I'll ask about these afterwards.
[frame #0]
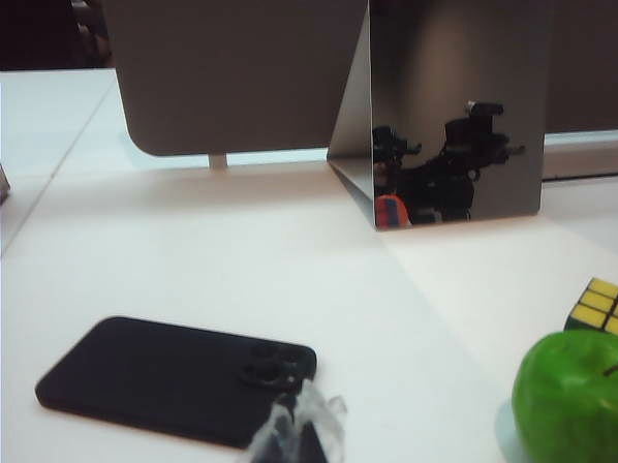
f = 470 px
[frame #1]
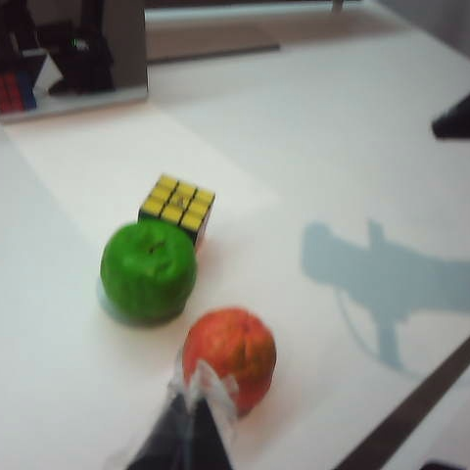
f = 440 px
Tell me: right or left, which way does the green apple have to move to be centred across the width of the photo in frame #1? right
